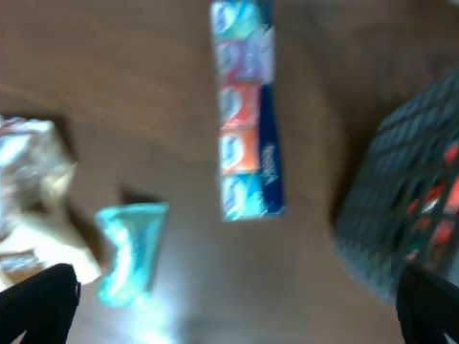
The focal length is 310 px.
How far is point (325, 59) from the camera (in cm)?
44.1
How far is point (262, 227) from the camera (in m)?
0.418
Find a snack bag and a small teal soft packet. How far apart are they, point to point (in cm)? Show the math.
Snack bag: pixel (26, 238), depth ≈ 34.4 cm
Small teal soft packet: pixel (130, 224), depth ≈ 36.0 cm
Gap in the image plane ≈ 11.3 cm
Depth gap = 36.0 − 34.4 = 1.6 cm
Total distance = √(gap in the image plane² + depth gap²) = √(11.3² + 1.6²) = 11.4 cm
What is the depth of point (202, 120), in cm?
42.3
